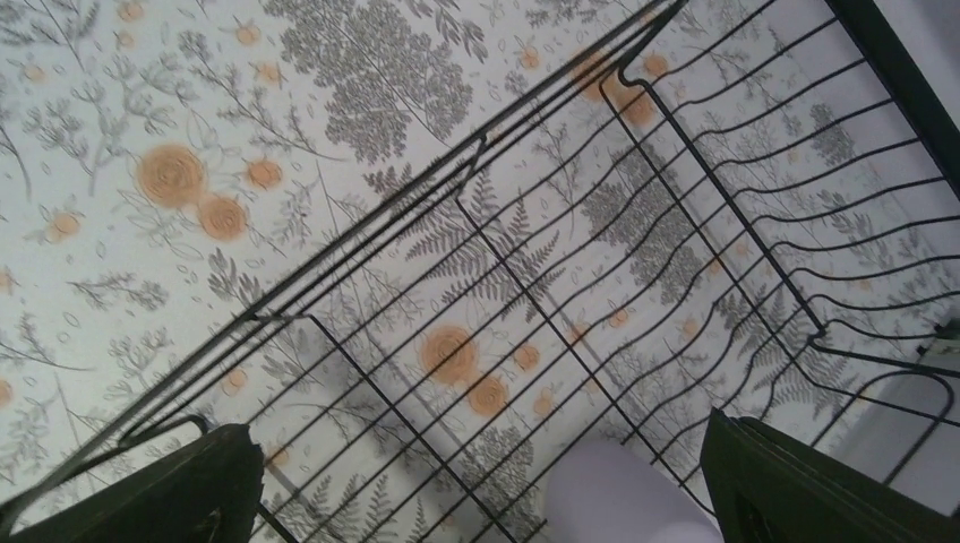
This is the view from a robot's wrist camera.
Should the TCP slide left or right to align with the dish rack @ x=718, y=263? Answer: right
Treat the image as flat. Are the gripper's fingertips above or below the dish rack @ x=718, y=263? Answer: below
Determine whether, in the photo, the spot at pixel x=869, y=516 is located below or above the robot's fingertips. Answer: below
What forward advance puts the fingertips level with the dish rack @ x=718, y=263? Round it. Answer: 0.29 meters
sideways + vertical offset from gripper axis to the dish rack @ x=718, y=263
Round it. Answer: 0.18 meters to the right; 0.09 meters down
